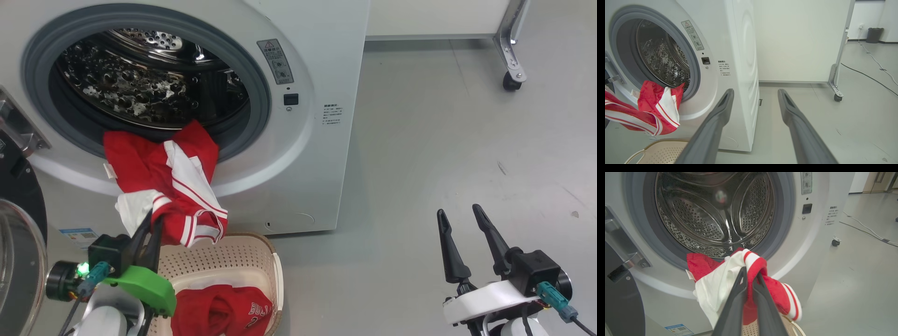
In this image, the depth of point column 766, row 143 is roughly 22.8 inches.
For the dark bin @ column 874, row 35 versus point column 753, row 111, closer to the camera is point column 753, row 111.
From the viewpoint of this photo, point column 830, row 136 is 22.7 inches away.
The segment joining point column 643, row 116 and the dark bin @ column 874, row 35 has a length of 142.5 inches.
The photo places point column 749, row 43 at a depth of 19.0 inches.
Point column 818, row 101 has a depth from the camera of 32.8 inches.
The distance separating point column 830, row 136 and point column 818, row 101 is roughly 12.3 inches.
